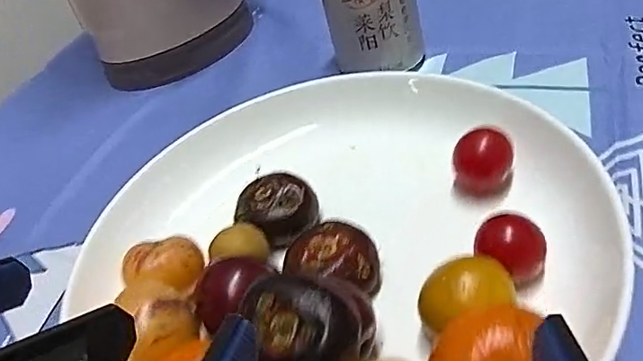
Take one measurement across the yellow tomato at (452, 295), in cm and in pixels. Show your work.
Physical size: about 3.5 cm
Endpoints: (418, 311), (507, 271)
Size in the image = sqrt((507 - 418)^2 + (311 - 271)^2) = 98 px
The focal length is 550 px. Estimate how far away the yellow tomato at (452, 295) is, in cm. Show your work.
Depth = focal length * physical size / size in the image = 550 * 3.5 / 98 = 19.6 cm
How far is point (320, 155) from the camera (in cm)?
31.9
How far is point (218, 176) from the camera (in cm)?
30.9
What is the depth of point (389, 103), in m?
0.320
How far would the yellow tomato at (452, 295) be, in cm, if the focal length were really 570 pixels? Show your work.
Depth = focal length * physical size / size in the image = 570 * 3.5 / 98 = 20.4 cm
